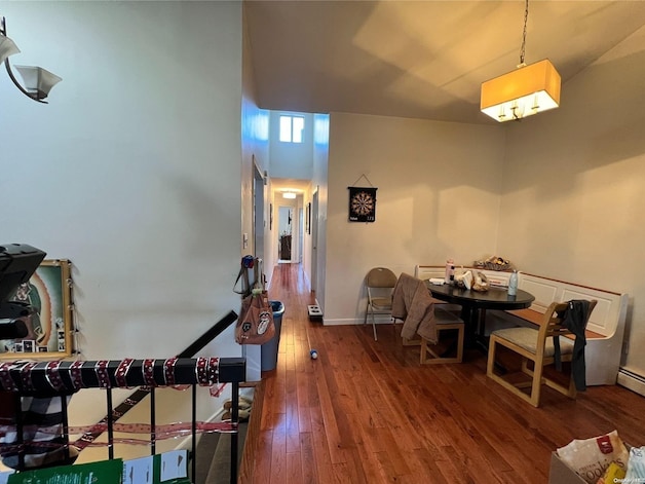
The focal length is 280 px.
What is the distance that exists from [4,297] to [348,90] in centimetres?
324

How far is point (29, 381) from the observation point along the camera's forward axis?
2.65 ft

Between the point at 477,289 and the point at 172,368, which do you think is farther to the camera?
the point at 477,289

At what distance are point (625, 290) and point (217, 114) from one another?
386 centimetres

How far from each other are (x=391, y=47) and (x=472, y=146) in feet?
6.78

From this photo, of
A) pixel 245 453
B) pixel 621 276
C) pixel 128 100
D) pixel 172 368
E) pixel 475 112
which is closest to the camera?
pixel 172 368

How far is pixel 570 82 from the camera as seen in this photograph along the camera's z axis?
3079mm

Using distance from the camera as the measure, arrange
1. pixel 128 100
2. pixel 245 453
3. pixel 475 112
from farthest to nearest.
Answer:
1. pixel 475 112
2. pixel 128 100
3. pixel 245 453

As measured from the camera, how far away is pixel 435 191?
153 inches

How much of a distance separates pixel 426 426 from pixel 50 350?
2.75 m

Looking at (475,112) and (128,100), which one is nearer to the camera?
(128,100)

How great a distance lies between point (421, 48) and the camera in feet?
8.44

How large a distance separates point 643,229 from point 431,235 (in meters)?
1.95

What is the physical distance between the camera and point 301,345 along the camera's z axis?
3.17 m

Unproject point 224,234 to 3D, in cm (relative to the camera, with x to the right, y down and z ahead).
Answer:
(-75, -6, 212)

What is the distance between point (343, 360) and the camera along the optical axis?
2841 millimetres

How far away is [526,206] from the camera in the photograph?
142 inches

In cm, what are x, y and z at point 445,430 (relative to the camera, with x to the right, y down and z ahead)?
(84, 129, 191)

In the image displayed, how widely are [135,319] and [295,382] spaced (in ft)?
4.56

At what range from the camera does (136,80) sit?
199cm

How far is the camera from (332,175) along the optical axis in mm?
3699

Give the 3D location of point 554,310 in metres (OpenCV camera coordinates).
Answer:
(1.75, 0.52, 2.10)

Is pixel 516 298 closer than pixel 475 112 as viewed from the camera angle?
Yes
